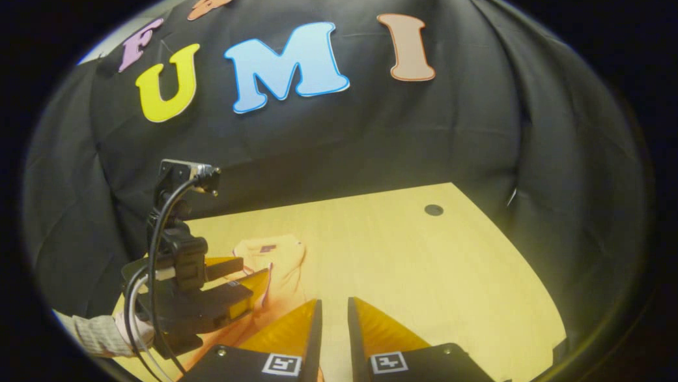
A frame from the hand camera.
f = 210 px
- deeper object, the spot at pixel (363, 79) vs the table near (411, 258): The spot at pixel (363, 79).
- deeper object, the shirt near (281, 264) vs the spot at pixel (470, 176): The spot at pixel (470, 176).
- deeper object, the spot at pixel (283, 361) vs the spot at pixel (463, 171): The spot at pixel (463, 171).
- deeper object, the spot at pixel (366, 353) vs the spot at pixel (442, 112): The spot at pixel (442, 112).
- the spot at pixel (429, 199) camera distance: 596 mm.
